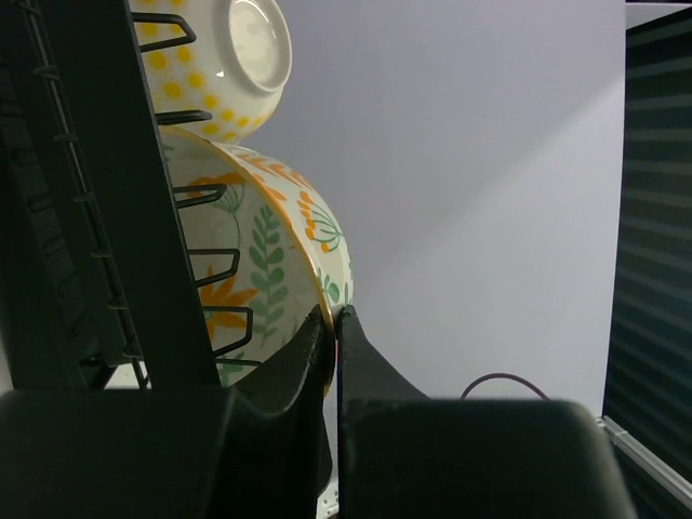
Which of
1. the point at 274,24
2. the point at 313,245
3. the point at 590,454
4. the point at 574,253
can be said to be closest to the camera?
the point at 590,454

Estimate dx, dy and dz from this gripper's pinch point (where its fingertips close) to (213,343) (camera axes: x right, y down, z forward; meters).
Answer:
(-0.058, 0.014, 0.051)

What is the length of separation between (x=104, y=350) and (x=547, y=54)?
0.88m

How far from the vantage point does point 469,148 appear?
32.98 inches

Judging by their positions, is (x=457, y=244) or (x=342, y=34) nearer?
(x=342, y=34)

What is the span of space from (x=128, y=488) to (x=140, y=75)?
0.10 m

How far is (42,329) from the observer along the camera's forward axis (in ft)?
0.87

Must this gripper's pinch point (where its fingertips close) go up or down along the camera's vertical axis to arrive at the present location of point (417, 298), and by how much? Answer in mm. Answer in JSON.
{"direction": "down", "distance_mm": 53}

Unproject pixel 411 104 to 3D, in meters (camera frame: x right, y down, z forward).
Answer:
(0.111, -0.302, 0.801)

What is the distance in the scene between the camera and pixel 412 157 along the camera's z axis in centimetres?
82.8

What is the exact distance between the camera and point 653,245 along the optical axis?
201.3 cm

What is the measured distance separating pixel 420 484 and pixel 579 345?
110.9cm

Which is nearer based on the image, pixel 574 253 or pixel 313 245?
pixel 313 245

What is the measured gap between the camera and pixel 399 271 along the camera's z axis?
882 millimetres

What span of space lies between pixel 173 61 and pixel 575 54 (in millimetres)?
852

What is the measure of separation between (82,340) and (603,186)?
0.96 meters

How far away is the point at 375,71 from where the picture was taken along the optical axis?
776 mm

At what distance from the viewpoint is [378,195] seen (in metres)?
0.84

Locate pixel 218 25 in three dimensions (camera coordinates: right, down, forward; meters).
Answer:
(-0.067, -0.119, 0.209)

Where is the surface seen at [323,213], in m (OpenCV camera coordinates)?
(-0.011, -0.018, 0.154)

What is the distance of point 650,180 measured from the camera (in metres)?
2.01

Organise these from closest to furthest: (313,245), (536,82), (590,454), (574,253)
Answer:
(590,454) → (313,245) → (536,82) → (574,253)

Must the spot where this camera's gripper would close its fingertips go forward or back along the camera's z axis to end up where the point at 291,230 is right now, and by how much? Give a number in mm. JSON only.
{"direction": "back", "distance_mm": 21}

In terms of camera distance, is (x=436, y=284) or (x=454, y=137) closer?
(x=454, y=137)

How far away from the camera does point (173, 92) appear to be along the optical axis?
21.6 centimetres

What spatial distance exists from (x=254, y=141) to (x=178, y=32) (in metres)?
0.58

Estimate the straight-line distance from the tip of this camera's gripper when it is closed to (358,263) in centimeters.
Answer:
71.7
